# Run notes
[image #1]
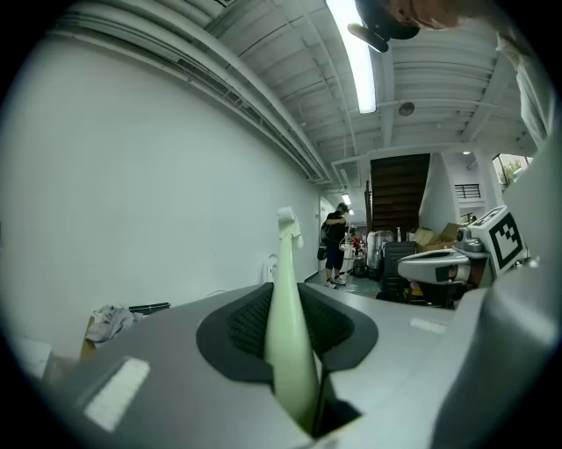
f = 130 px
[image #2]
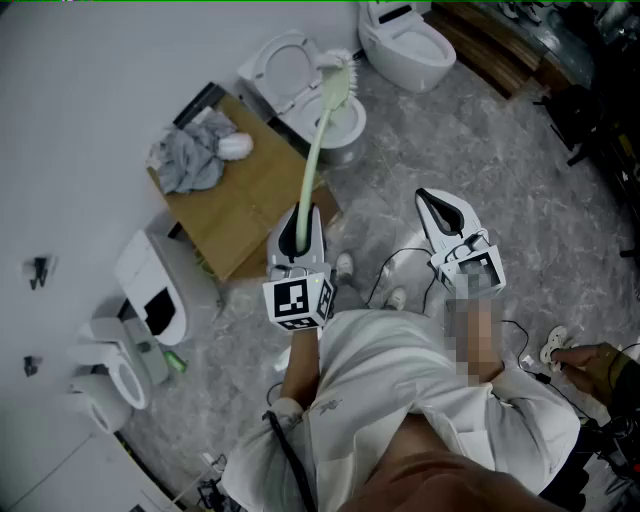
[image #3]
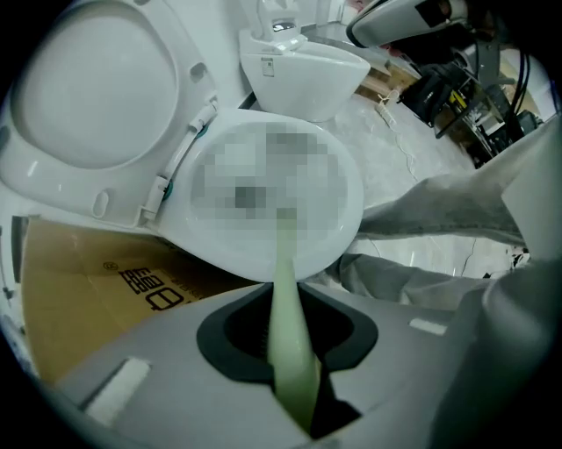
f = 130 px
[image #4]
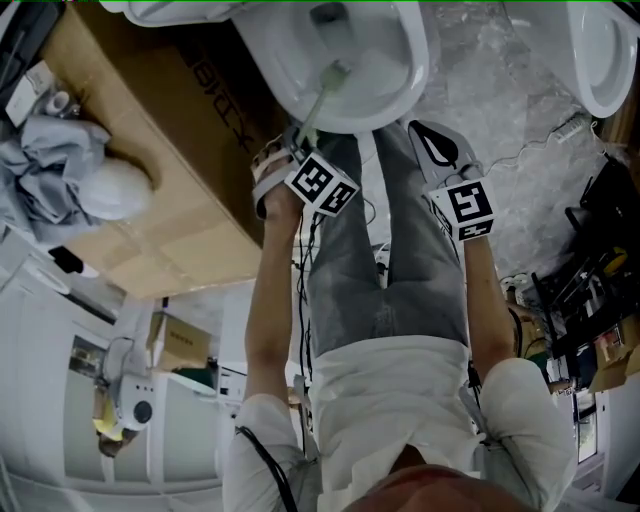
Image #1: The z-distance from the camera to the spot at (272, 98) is 1.0 metres.
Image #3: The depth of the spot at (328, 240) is 0.2 metres.
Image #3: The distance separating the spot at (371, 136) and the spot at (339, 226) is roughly 0.9 metres.
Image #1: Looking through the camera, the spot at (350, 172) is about 2.8 metres away.
